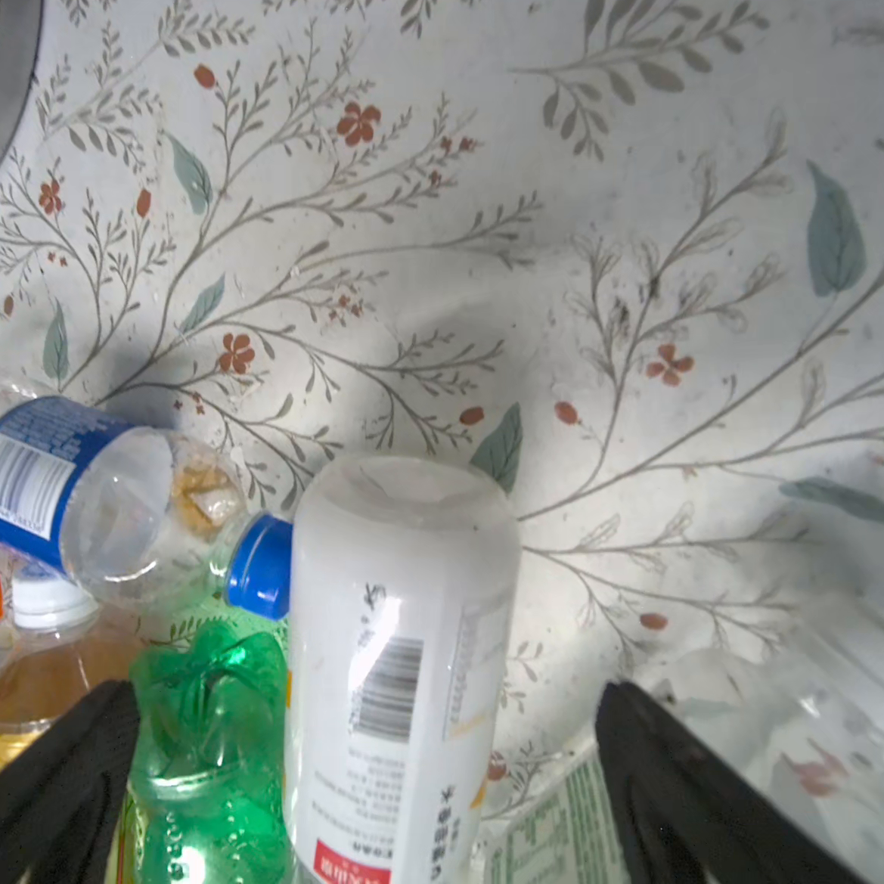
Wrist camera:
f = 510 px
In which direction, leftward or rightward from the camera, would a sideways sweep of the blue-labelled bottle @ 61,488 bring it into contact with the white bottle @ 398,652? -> Rightward
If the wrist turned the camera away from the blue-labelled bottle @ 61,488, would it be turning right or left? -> Right
